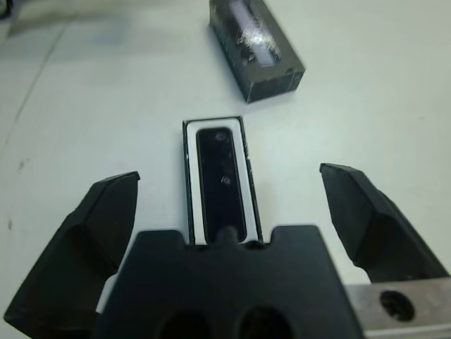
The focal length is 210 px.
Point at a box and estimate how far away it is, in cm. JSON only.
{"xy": [189, 183], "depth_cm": 15.3}
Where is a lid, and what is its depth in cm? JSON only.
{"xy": [257, 48], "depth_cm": 19.2}
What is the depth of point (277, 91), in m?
0.20
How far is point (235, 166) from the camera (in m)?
0.16
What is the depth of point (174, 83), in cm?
20.7
